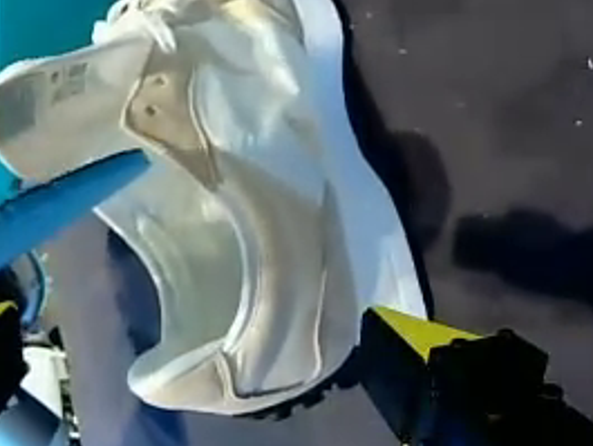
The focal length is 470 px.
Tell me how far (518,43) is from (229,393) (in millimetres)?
168

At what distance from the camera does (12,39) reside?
347 mm

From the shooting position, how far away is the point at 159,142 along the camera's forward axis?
16.4 centimetres

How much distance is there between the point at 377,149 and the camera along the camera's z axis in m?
0.221

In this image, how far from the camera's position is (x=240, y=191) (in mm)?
168

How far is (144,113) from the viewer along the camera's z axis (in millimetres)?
166

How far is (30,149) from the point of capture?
177 millimetres

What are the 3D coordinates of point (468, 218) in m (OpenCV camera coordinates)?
(0.072, 0.000, 0.189)

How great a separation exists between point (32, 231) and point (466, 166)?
16.3 centimetres

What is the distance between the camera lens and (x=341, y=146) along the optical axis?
8.32 inches

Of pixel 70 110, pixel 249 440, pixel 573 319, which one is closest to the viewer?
pixel 573 319

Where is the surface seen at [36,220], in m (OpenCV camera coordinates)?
(-0.076, 0.001, 0.124)

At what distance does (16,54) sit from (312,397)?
0.371m

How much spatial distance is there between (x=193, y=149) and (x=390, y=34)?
0.354ft

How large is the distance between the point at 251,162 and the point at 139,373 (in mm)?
92

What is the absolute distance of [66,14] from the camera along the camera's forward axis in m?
0.390

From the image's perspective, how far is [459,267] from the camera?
19.4 cm

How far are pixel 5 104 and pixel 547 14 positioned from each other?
216 millimetres

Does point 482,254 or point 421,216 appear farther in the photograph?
point 421,216

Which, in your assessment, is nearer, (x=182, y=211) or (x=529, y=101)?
(x=529, y=101)

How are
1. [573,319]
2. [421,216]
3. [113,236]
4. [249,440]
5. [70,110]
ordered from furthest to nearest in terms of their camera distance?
[113,236], [249,440], [421,216], [70,110], [573,319]

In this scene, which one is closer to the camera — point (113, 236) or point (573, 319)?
point (573, 319)

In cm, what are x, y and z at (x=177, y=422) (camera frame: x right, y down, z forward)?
(-10.7, 20.2, 43.0)
